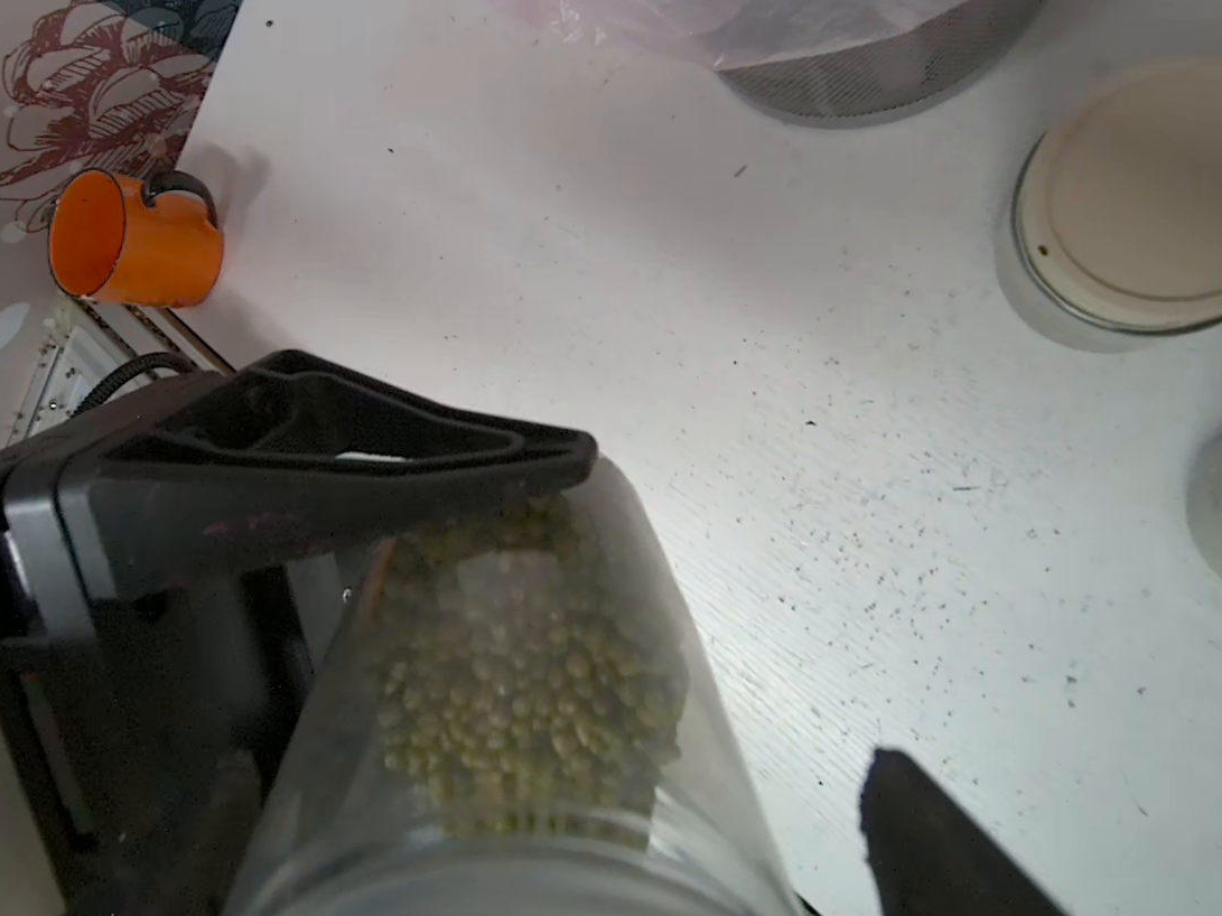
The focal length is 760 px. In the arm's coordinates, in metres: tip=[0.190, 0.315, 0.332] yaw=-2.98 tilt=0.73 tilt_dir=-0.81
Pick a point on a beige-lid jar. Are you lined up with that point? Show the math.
Beige-lid jar: pixel (1176, 194)
Going straight down, the gripper lands at: (845, 544)
Error right in the image ≈ 0.115 m
Error up in the image ≈ 0.118 m
Image right, in the arm's axes = (cos(yaw), sin(yaw)) = (cos(-2.98), sin(-2.98)) = (-0.987, -0.161)
Image up, in the arm's axes = (-sin(yaw), cos(yaw)) = (0.161, -0.987)
Move = error right × image right + error up × image up = 0.115 × (-0.987, -0.161) + 0.118 × (0.161, -0.987) = (-0.095, -0.135) m
Goal = tip + move = (0.190, 0.315) + (-0.095, -0.135) = (0.095, 0.180) m
Distance to move = √((-0.095)² + (-0.135)²) = 0.165 m
Lined up (within 0.02 m)? 0.165 ≥ 0.02, so no
